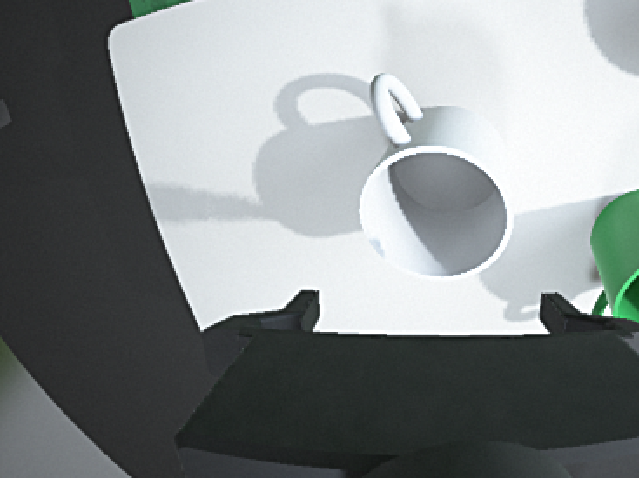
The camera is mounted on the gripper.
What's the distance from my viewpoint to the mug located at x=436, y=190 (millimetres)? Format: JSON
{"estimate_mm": 279}
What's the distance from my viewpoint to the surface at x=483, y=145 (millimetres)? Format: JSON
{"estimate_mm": 201}
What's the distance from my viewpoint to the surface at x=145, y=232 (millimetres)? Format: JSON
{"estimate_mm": 1451}
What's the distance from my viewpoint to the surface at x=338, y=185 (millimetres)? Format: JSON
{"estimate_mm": 310}
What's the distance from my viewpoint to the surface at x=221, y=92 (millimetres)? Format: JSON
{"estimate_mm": 303}
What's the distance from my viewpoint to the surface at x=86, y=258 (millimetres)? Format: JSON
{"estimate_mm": 1725}
